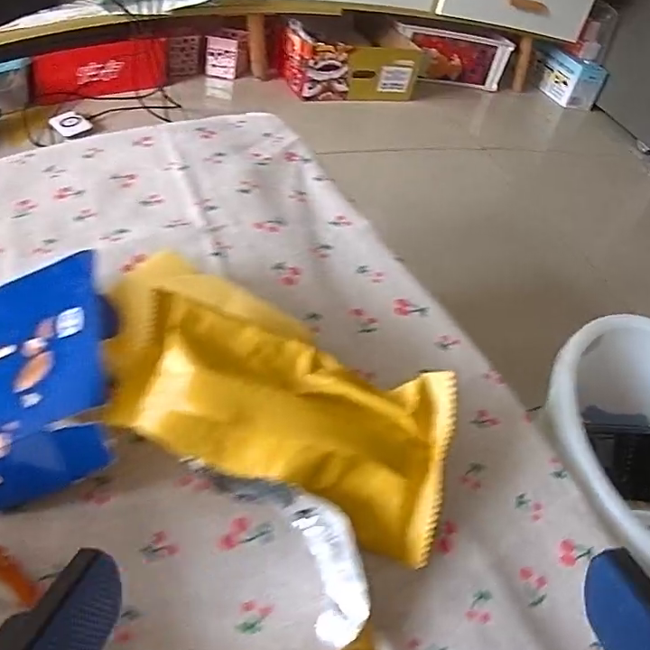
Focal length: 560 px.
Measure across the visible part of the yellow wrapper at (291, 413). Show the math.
Real size ≈ 13.9 cm
Opposite edges: (110, 340), (442, 474)
Size in pixels = sqrt((442 - 110)^2 + (474 - 340)^2) = 358 px
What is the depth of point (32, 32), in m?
0.728
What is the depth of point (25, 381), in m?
0.187
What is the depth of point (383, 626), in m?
0.191
